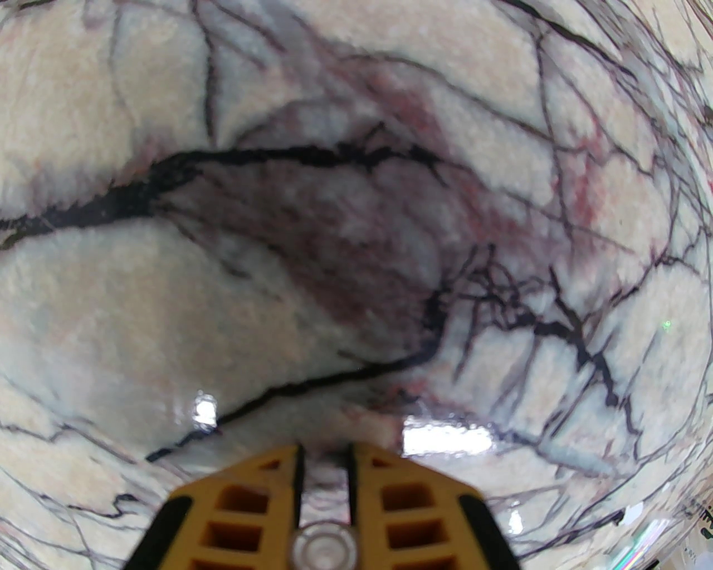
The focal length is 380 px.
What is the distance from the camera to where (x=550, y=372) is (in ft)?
0.30

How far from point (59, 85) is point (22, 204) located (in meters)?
0.03

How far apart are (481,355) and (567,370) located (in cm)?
3.5

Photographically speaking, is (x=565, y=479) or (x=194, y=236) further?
(x=565, y=479)

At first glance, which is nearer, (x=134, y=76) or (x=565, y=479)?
(x=134, y=76)

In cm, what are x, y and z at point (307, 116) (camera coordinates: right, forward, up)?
(-0.4, 7.5, 3.4)

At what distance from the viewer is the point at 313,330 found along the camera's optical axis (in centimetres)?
8.5

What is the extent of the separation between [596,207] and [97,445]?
0.17m

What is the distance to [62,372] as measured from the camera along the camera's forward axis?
84mm

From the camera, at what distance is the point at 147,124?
0.07m

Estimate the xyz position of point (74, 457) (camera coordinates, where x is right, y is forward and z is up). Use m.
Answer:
(-0.083, 0.090, -0.062)

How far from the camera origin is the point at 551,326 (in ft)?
0.29

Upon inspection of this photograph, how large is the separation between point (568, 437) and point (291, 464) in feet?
0.32

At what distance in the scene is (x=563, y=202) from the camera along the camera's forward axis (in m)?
0.08

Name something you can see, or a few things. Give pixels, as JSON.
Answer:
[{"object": "small clear pen cap", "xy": [325, 549]}]

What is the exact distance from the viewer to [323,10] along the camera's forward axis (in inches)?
2.75

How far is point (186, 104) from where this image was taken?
7.3cm
